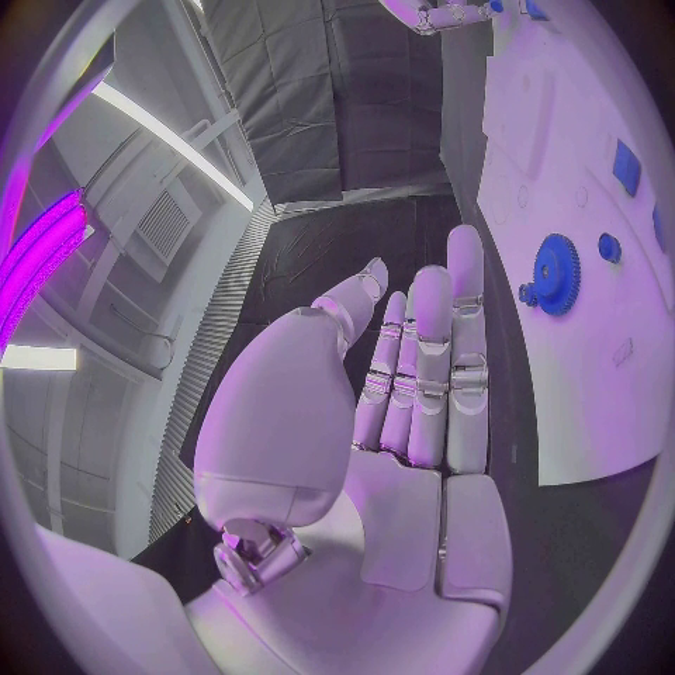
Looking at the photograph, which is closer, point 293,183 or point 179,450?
point 179,450

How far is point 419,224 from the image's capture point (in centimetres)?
89.6

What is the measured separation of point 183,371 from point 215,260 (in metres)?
0.849

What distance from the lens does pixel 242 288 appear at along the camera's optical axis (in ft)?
4.081

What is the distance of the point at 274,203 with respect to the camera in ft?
4.484

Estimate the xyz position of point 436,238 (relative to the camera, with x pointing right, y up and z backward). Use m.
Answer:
(0.465, 0.394, -0.822)

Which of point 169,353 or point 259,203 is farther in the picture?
point 259,203

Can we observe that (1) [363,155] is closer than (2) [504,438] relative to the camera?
No

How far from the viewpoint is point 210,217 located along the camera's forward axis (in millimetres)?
1736

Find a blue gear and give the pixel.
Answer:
(554,274)

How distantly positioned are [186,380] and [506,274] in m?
1.627

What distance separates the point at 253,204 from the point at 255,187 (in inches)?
19.09

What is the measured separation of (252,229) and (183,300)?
819mm

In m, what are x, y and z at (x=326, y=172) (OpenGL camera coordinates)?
(-0.099, 0.900, -1.106)

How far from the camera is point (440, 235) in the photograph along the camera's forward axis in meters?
0.818

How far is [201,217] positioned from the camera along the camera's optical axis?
1.684 meters

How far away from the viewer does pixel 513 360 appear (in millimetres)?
196

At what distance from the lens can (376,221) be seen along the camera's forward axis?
1026mm
